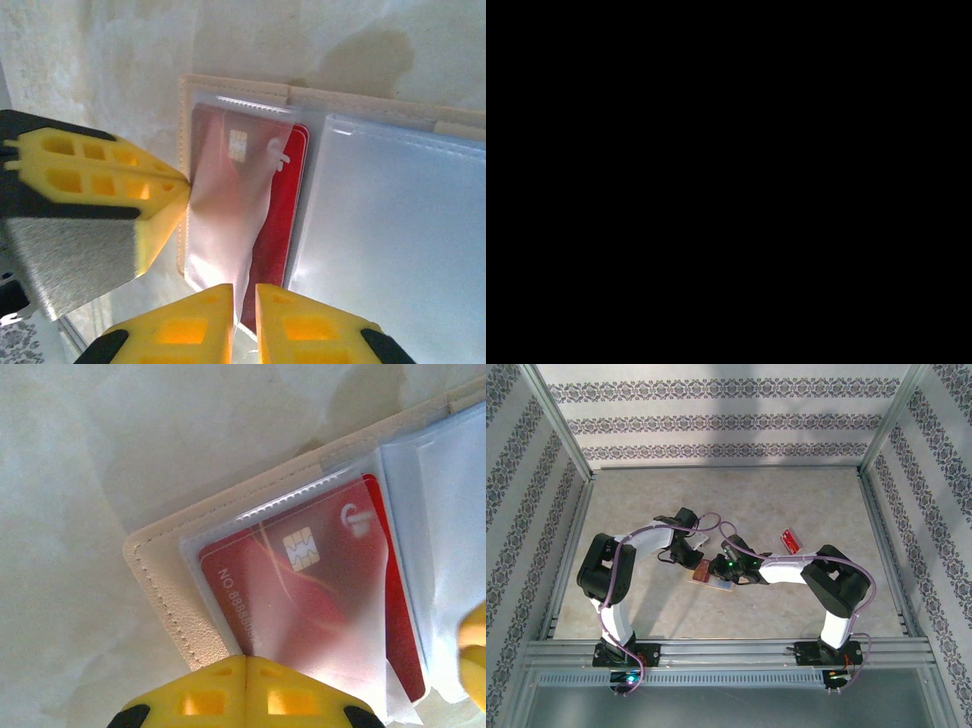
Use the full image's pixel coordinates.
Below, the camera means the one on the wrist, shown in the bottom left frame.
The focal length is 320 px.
- how far ahead along the gripper direction is the open tan card holder at <166, 596>
Report lengths in centimeters.
- 0.8 cm.
- how far left-right is the open tan card holder at <166, 596> relative to the hand
Report lengths in centimeters.
- That's 2.3 cm left.
